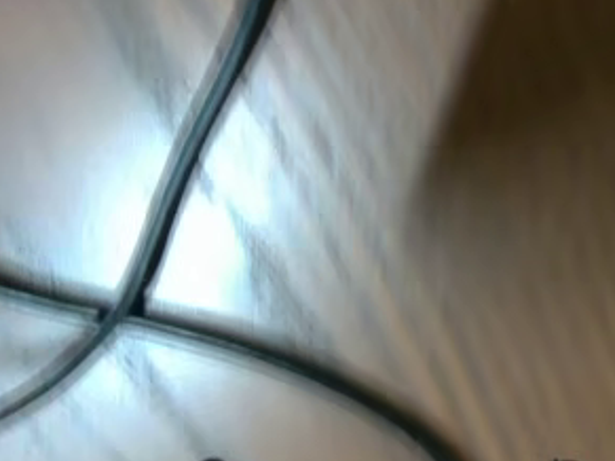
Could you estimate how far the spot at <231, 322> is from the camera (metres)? That's 0.156 m.
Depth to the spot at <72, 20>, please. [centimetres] The camera is 13.7 cm from the spot at <72, 20>.
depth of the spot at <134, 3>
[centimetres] The camera is 13.4 cm from the spot at <134, 3>.
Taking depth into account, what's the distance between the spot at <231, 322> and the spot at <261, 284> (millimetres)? It comes to 12 mm.
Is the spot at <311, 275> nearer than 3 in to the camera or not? No
